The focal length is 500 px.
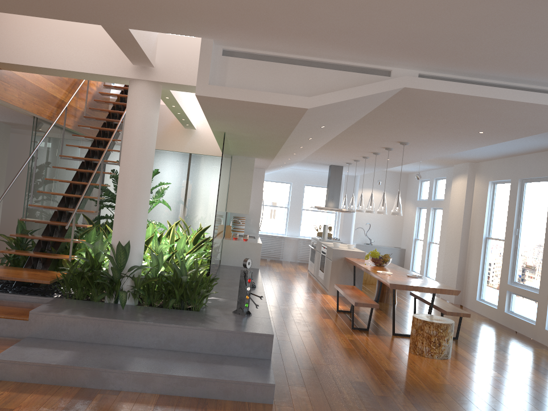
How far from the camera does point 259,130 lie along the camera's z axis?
5336 millimetres

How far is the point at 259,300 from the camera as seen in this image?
5863mm

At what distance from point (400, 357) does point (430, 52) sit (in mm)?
3346

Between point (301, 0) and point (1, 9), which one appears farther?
point (1, 9)

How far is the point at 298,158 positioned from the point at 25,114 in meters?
5.16

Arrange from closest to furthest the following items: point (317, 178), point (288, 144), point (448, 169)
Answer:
point (288, 144) < point (448, 169) < point (317, 178)

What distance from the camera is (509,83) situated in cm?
414

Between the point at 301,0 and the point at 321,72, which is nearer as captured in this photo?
the point at 301,0

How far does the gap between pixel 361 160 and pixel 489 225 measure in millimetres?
2552

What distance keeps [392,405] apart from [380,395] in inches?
7.7

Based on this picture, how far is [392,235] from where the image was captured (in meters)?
13.5

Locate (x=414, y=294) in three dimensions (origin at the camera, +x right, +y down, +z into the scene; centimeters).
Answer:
(213, 134, 767)

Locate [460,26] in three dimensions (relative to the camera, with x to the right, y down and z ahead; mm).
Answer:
(1139, -1096, 3084)

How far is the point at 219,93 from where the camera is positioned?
3.87 m

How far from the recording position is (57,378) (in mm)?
3724

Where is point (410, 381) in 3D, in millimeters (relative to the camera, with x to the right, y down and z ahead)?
(1276, 1640, 4728)

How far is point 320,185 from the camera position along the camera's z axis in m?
13.9

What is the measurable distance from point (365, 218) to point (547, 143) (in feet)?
22.7

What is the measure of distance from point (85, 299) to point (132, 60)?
2398 mm

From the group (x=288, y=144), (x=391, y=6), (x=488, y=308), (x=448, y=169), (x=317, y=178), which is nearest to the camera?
(x=391, y=6)

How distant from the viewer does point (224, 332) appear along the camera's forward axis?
4.39 m

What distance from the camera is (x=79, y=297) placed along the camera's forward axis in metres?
4.97
